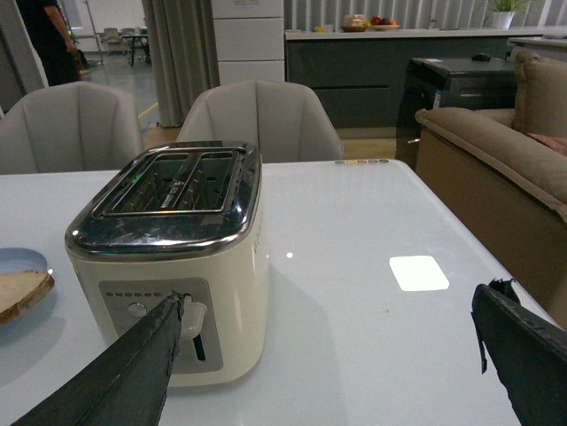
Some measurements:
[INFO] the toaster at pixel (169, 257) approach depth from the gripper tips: 5.1 inches
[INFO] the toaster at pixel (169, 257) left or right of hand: left
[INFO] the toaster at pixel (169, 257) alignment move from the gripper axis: left by 3.6 inches and down by 3.3 inches
